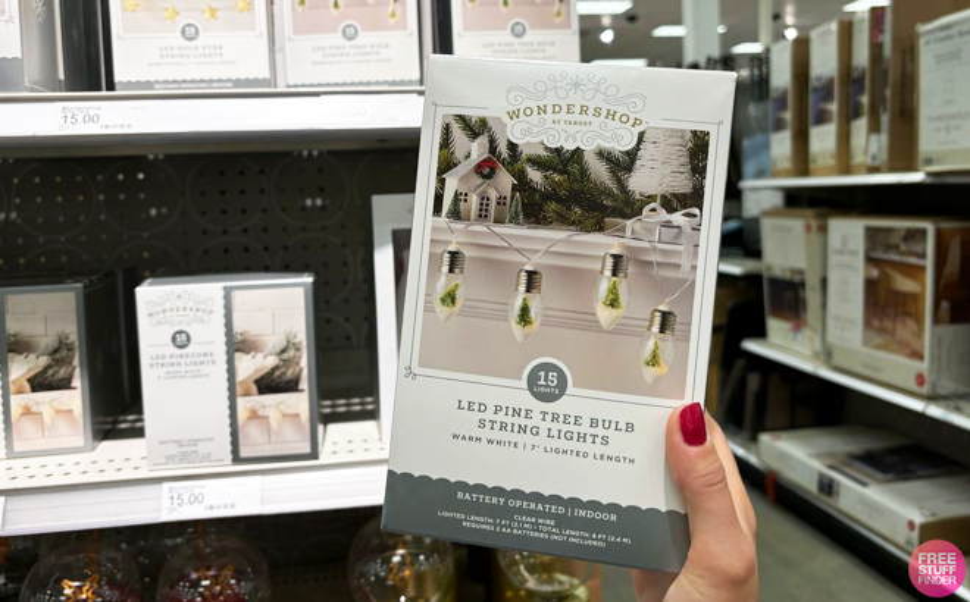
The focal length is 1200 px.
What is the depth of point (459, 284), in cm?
85.8
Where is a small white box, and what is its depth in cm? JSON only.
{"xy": [228, 369], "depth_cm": 113.3}
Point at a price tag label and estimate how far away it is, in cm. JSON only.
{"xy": [212, 498], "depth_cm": 109.5}
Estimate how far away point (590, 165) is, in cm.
84.8
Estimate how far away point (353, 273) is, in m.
1.459
